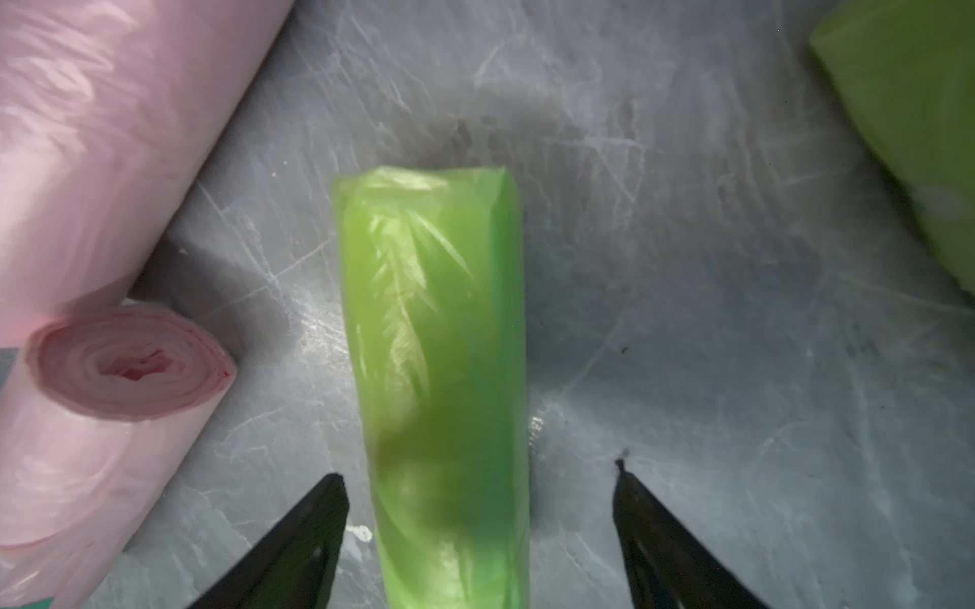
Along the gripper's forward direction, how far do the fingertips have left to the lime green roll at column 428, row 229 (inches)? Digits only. 0.4
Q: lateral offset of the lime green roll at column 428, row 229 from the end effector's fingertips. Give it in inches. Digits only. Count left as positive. +0.4
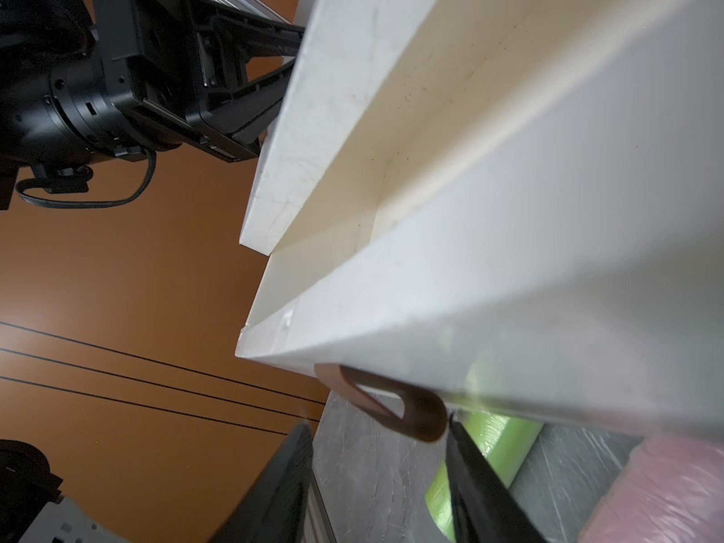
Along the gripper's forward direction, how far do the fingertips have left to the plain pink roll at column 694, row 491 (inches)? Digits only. 0.6
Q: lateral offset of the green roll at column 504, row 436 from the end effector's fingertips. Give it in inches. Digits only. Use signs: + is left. -3.6
